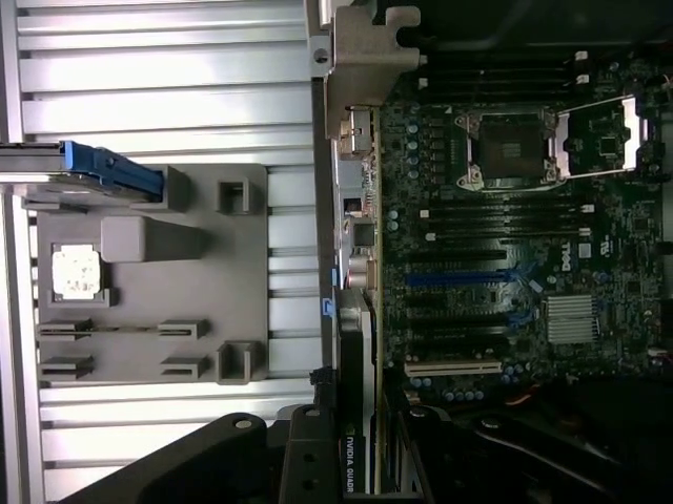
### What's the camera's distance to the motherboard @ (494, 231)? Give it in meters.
0.380 m

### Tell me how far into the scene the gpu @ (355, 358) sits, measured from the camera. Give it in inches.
5.5 in

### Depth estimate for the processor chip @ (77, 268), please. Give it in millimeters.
376 mm

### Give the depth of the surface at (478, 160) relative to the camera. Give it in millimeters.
377 mm

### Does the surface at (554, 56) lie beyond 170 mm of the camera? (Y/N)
Y

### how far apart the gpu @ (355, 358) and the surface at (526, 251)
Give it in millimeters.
299 mm

